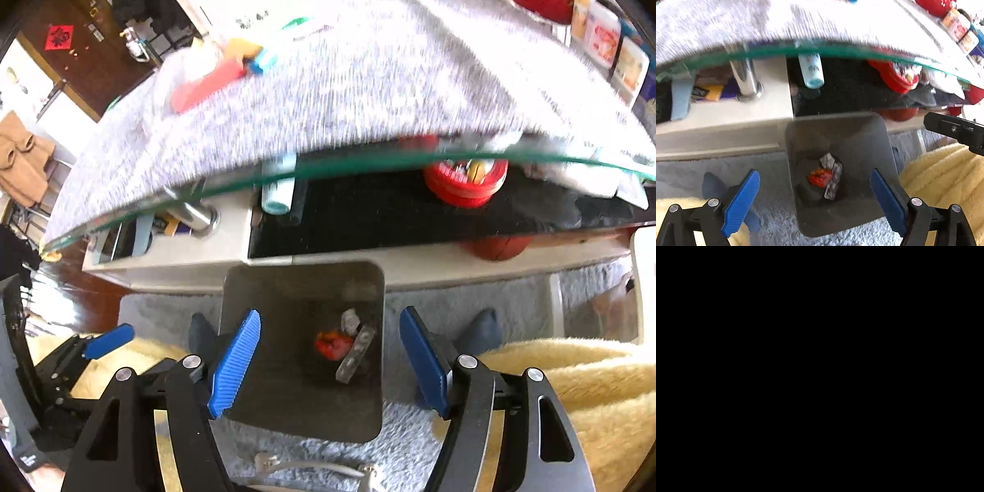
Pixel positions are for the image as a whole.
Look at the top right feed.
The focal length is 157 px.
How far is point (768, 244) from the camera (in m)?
0.346
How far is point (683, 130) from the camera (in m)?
0.216
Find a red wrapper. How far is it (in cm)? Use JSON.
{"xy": [819, 177], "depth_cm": 23.3}
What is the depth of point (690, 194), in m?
0.346
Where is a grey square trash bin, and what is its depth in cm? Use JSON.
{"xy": [866, 130], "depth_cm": 27.9}
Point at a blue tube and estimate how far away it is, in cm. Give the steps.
Pixel: (812, 71)
Edge pixels: (801, 72), (822, 69)
Apparent size = √((822 - 801)² + (72 - 69)²) = 21 px
Real size ≈ 4.0 cm
Depth = focal length · real size / apparent size = 157 · 4.0 / 21 = 29.9 cm
